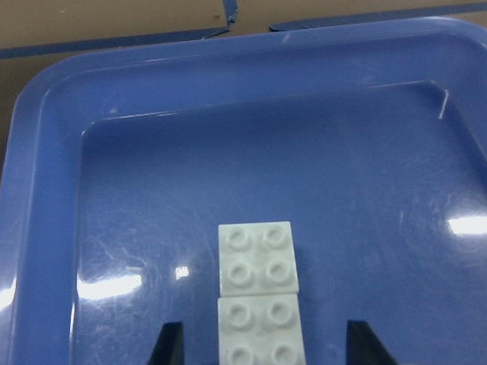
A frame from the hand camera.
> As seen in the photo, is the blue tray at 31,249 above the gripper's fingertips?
yes
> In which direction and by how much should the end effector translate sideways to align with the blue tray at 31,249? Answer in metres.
left by 0.096
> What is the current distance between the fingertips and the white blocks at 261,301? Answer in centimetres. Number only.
1.5
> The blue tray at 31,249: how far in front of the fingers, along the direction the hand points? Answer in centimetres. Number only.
1.2
